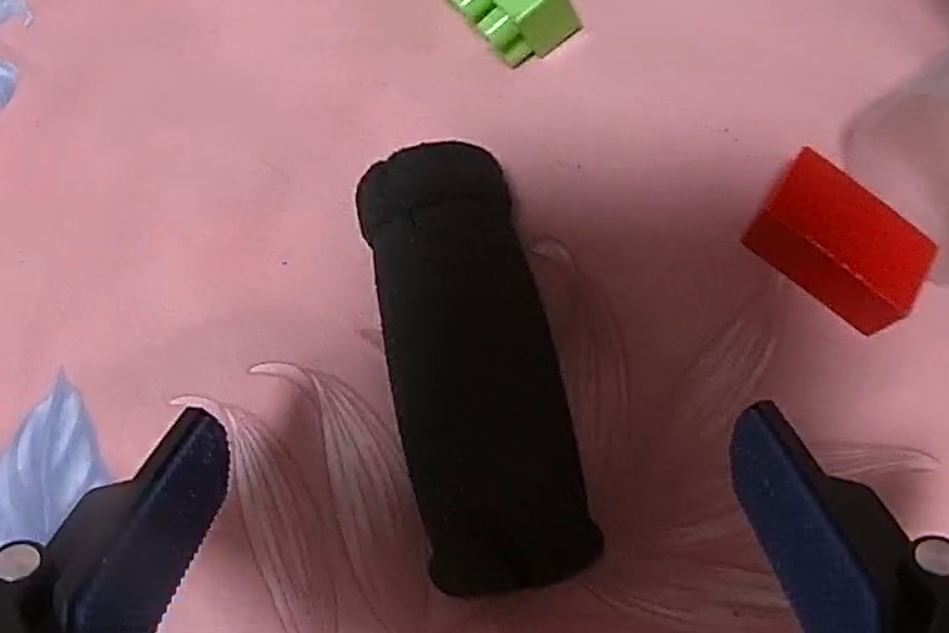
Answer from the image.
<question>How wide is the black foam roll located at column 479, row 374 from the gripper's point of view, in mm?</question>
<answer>31 mm or so.</answer>
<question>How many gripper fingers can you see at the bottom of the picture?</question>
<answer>Two fingers</answer>
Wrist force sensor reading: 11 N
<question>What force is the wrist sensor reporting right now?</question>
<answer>The wrist force sensor reads 11 N.</answer>
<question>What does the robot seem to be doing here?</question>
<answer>Getting ready to grasp the black object</answer>
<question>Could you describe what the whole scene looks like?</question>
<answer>A black, roughly cylindrical object with flared ends lies in the middle of a pink surface printed with leaf or petal shapes. A red block sits to its right, a bright green toy brick is partly visible at the top, and a blurry pale shape is at the right edge. Dark gripper fingers reach in from the lower corners.</answer>
